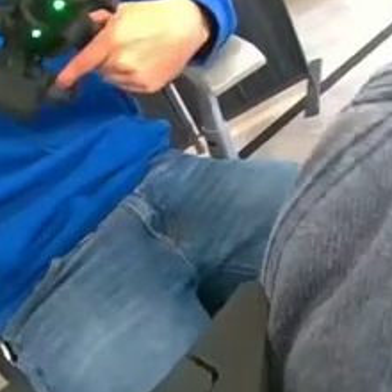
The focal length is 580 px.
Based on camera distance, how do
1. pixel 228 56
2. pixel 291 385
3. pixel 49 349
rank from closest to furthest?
pixel 291 385 < pixel 49 349 < pixel 228 56

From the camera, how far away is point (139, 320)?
0.684 meters

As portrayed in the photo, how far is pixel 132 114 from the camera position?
0.861 metres

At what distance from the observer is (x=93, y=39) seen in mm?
564

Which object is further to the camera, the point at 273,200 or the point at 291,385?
the point at 273,200

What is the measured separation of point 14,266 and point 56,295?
6.5cm

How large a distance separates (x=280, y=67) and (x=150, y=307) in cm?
180.7

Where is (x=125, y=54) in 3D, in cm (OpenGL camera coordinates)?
(-6.8, 13.8, -57.1)

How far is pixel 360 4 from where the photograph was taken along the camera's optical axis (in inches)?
109.74

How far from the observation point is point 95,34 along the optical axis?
0.563m

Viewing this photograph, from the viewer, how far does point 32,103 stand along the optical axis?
1.841 feet

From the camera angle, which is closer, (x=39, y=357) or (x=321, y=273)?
(x=321, y=273)

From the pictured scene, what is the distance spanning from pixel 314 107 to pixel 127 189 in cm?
158.0

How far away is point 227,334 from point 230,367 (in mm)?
11

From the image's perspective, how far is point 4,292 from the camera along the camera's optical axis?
77.3 centimetres

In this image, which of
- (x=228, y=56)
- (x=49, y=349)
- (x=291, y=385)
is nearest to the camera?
(x=291, y=385)

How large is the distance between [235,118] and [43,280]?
1.697 metres

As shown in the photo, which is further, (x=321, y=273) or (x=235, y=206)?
(x=235, y=206)

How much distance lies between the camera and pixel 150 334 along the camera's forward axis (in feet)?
2.209

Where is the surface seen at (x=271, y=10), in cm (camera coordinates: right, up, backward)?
(29.5, 71.9, -223.4)

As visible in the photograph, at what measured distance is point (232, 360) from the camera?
0.072 metres

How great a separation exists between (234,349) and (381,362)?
1.9 cm

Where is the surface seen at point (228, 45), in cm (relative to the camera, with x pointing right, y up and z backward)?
(5.1, 22.5, -86.9)
